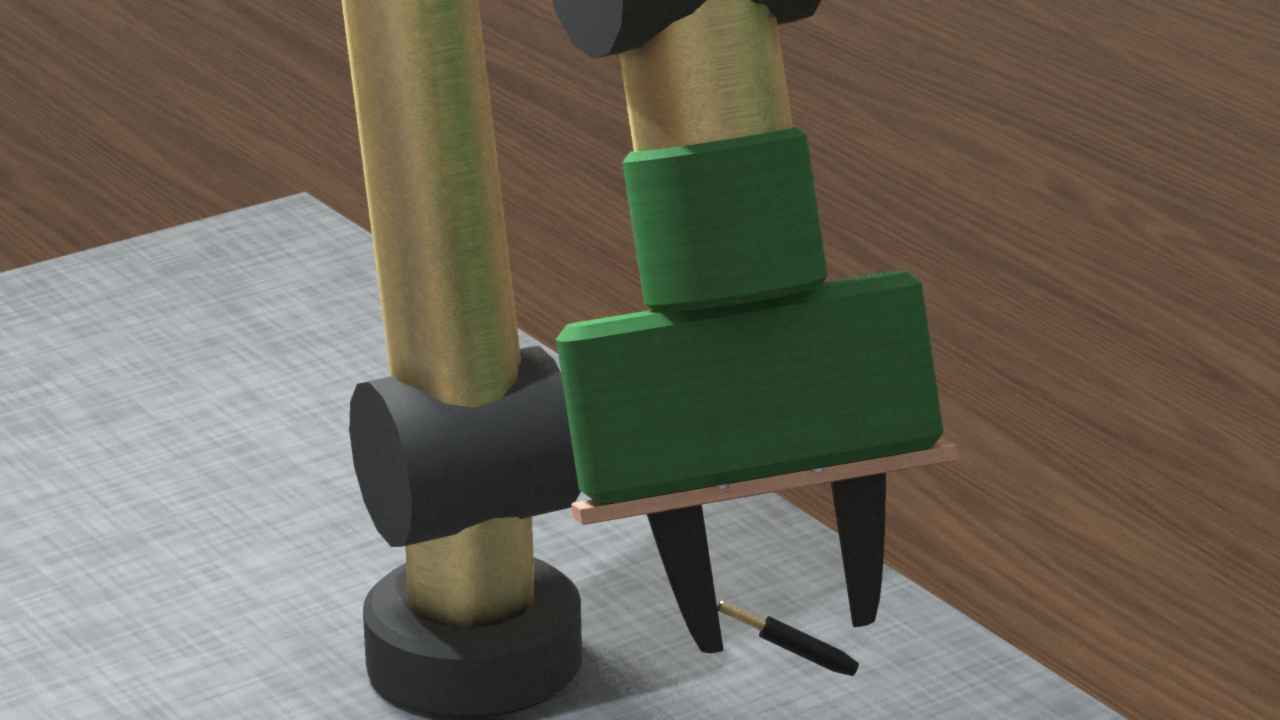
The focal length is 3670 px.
> Given 590 cm, is the spot at (x=1071, y=206) nearer the camera than that?
Yes
> What's the camera depth reading for the plug at pixel (x=794, y=640)? In centimetres, please.
Roughly 127 cm
> Find the real distance, not the image one, between the plug at pixel (x=794, y=640) and the spot at (x=372, y=370). In centimetres, please.
Roughly 62 cm
> By what amount is the spot at (x=591, y=193) deeper than the spot at (x=281, y=666)? In centimetres, please.
Roughly 222 cm
> How far does the camera sit from the spot at (x=396, y=183)? In centimetres, please.
Roughly 149 cm
> Give the 3D distance separating the spot at (x=281, y=666) and the spot at (x=140, y=151). In centimetres, please.
Roughly 240 cm
> Looking at this photo, would you say the spot at (x=372, y=370) is nearer to the camera than the spot at (x=140, y=151)?
Yes
> Where along the depth axis is the spot at (x=755, y=345), counting from the camera? In centimetres, please.
Roughly 125 cm
